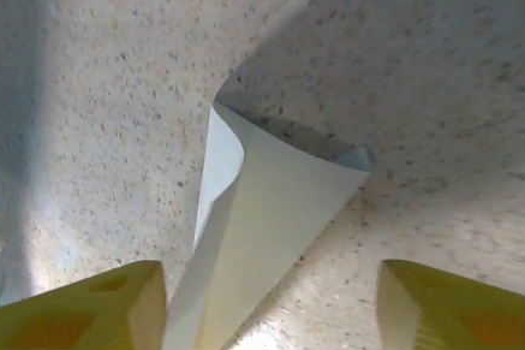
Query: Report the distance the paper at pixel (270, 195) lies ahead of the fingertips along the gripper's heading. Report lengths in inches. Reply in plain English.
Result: Something like 3.9 in.
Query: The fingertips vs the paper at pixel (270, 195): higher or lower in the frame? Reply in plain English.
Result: In the frame, the fingertips appear lower than the paper at pixel (270, 195).
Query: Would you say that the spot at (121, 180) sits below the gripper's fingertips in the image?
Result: No.
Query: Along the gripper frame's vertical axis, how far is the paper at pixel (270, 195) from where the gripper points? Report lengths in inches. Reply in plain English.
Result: It's 2.0 in down.
